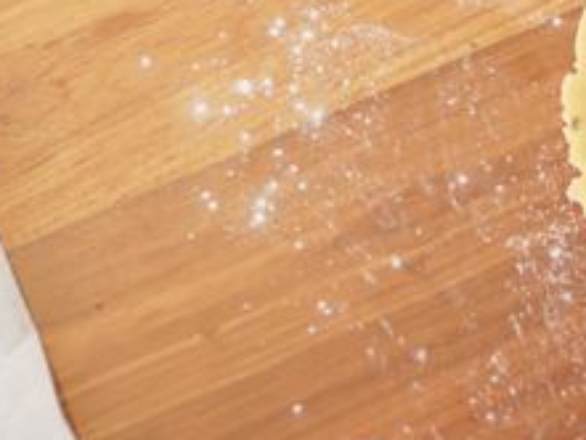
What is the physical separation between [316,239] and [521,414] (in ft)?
0.58

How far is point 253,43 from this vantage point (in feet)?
3.30

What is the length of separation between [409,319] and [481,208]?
0.29 ft

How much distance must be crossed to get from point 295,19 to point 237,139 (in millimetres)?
98

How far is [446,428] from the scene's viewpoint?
2.88ft

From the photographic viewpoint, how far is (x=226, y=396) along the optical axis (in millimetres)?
909

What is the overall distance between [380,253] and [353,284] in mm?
27

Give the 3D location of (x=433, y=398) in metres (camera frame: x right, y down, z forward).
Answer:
(0.09, 0.11, 0.89)

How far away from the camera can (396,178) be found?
3.11 feet

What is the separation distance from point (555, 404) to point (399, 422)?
98mm

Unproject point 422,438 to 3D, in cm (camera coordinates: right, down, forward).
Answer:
(8, 13, 88)

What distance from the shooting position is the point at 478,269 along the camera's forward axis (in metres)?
0.91

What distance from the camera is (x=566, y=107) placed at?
95cm

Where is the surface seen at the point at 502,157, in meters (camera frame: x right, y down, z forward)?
(0.14, -0.04, 0.94)

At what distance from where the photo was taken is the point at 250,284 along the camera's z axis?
0.94 metres

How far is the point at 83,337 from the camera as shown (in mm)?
944

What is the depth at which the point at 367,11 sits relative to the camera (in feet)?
3.28

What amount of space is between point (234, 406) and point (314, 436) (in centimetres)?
5
